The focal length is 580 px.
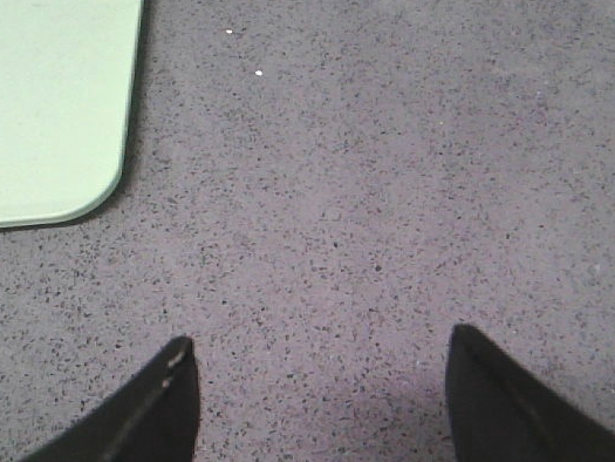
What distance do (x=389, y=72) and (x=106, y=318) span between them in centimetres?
23.2

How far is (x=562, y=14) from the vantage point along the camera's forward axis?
1.316 ft

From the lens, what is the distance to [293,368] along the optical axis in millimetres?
280

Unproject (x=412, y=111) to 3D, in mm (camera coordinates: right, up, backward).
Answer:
(66, 75, -361)

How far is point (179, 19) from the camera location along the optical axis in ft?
1.377

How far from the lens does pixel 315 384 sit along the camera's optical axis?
10.82 inches

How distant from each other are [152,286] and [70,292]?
4.3 cm

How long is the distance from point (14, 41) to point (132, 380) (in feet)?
1.304

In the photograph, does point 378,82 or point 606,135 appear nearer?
point 606,135

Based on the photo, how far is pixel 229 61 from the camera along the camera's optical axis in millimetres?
394

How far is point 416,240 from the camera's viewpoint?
0.312 meters

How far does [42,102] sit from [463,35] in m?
0.285

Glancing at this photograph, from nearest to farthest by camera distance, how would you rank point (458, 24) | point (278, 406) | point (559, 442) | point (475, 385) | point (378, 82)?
point (559, 442)
point (475, 385)
point (278, 406)
point (378, 82)
point (458, 24)

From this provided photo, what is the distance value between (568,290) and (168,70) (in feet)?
0.931

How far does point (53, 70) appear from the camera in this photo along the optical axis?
393 millimetres

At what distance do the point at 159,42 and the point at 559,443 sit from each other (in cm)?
39.3

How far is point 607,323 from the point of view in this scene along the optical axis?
28.3 cm

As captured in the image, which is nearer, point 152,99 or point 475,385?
point 475,385

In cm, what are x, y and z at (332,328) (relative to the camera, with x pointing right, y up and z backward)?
(1.2, -4.9, -28.9)

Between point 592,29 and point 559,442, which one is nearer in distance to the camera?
point 559,442

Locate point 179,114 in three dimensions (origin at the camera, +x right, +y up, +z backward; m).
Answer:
(-0.082, 0.075, -0.370)

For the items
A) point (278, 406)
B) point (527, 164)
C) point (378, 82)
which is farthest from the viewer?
point (378, 82)

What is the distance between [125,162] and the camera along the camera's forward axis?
1.153ft
